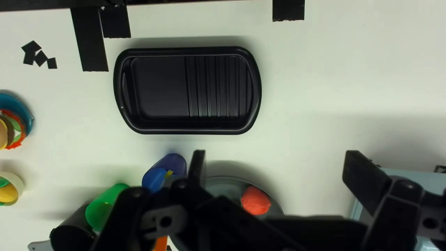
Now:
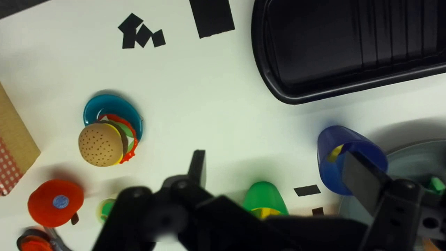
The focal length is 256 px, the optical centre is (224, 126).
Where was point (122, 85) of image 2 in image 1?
[19, 89]
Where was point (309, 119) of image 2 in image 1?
[156, 145]
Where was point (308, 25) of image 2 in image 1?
[157, 82]
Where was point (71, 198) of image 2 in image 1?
out of view
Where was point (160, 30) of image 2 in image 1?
[53, 58]
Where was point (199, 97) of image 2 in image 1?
[79, 112]
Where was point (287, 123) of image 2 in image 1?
[142, 145]
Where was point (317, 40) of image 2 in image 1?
[163, 93]
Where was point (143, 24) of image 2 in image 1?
[41, 50]
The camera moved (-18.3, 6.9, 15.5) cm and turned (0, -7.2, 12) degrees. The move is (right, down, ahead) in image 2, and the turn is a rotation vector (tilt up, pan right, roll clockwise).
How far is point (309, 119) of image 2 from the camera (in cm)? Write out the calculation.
Same point in image 1: (156, 145)
Lens distortion: small
Without the rotation = (156, 145) rotated by (0, 7.2, -12) degrees = (195, 155)
Parallax in x = 195 - 309 = -114 px
Pixels from centre = 195 - 224 = -29 px
Depth = (focal length · move right - pixels from centre · move ahead) / parallax = (256 · (-18.3) - (-29) · 15.5) / (-114) = (-4684.8 - (-449.5)) / (-114) = -4235.3 / (-114) = 37.2 cm
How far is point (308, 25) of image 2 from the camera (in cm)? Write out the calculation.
Same point in image 1: (157, 82)
Lens distortion: small
Without the rotation = (157, 82) rotated by (0, 7.2, -12) degrees = (183, 94)
Parallax in x = 183 - 308 = -125 px
Pixels from centre = 183 - 224 = -41 px
Depth = (focal length · move right - pixels from centre · move ahead) / parallax = (256 · (-18.3) - (-41) · 15.5) / (-125) = (-4684.8 - (-635.5)) / (-125) = -4049.3 / (-125) = 32.4 cm
